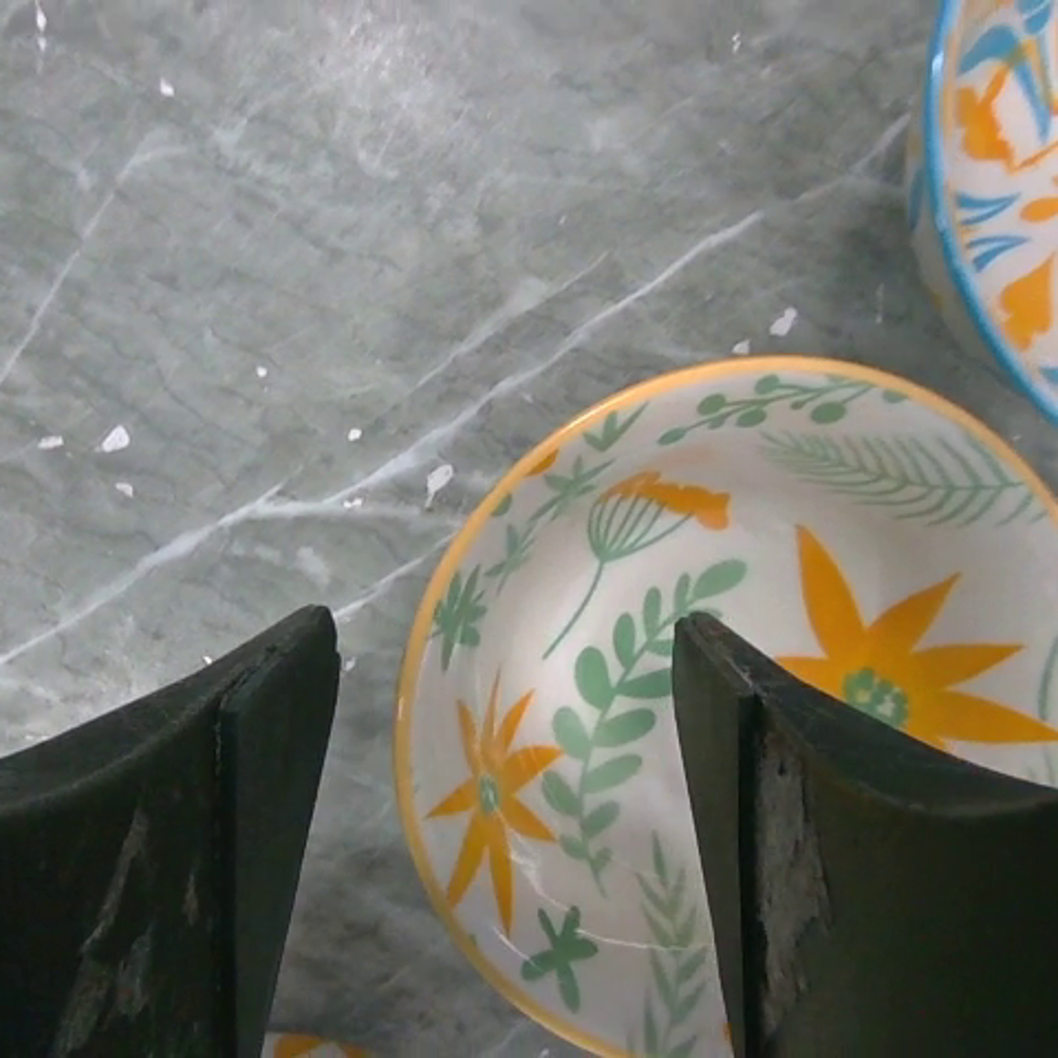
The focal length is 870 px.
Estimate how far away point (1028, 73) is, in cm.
17.9
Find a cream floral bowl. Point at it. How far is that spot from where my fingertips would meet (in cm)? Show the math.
Where the fingertips would meet: at (518, 620), depth: about 14.9 cm
Cream floral bowl: at (812, 501), depth: about 17.1 cm
Ahead = object depth - fingertip depth = 17.1 - 14.9 = 2.2 cm
Right of the fingertips: about 5.8 cm
Down from the fingertips: about -2.1 cm
Total distance = sqrt(ahead^2 + right^2 + down^2) = sqrt(2.2^2 + 5.8^2 + (-2.1)^2) = 6.5 cm
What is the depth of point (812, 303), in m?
0.190
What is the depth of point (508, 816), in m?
0.159
